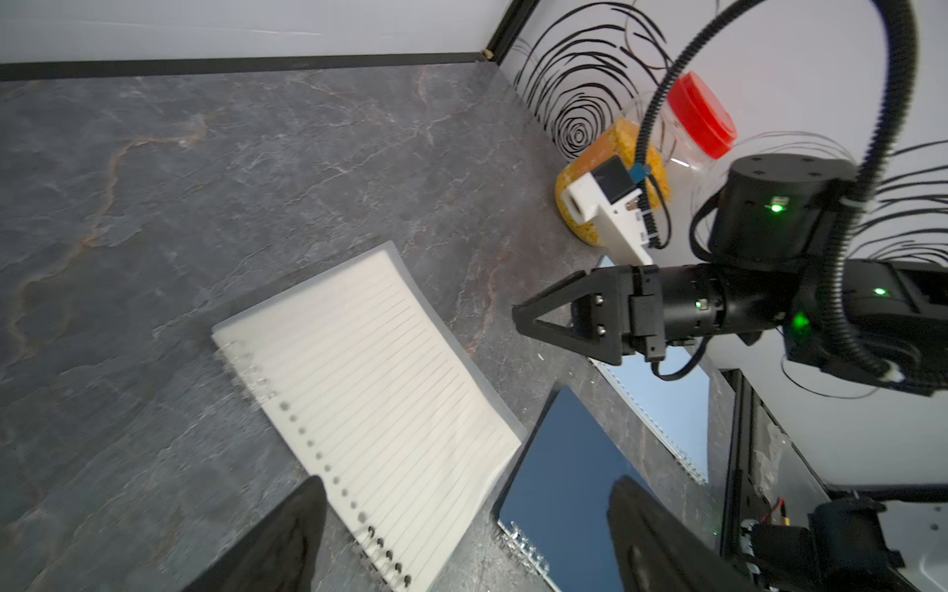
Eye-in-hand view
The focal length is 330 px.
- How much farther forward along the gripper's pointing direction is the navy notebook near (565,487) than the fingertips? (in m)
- about 0.142 metres
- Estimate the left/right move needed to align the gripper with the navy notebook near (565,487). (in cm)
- right by 9.0 centimetres
